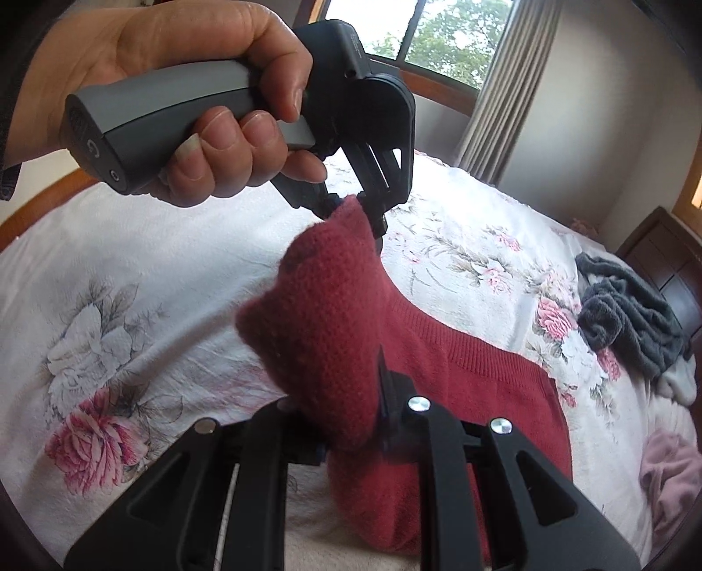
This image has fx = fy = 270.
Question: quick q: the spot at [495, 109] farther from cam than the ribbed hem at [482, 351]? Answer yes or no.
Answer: Yes.

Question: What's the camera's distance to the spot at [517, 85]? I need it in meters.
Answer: 1.002m.

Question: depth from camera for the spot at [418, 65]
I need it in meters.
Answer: 1.270m.

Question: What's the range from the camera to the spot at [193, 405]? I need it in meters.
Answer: 0.203m.

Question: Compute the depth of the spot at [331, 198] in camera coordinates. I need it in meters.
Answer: 0.218m.

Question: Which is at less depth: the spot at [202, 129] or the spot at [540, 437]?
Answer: The spot at [202, 129].

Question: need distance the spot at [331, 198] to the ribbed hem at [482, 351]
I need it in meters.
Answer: 0.303m.

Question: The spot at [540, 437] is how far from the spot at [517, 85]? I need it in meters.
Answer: 1.704m.

